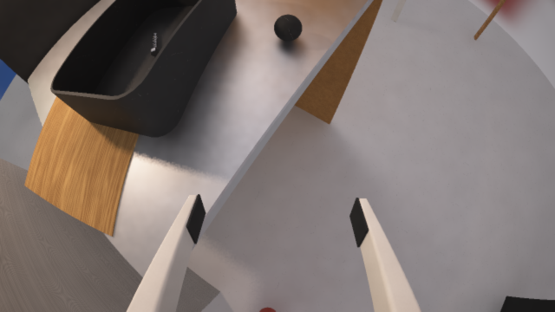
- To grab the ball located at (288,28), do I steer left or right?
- right
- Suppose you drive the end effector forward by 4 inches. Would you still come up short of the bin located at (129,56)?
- yes
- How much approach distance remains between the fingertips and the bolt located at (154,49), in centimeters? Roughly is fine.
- 23 centimeters along the approach axis.
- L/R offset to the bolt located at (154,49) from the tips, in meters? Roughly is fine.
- Around 0.19 meters left.
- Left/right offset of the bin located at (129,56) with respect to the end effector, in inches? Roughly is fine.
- Looks like 10 inches left.
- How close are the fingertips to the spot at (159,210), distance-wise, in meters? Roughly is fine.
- It measures 0.16 meters.
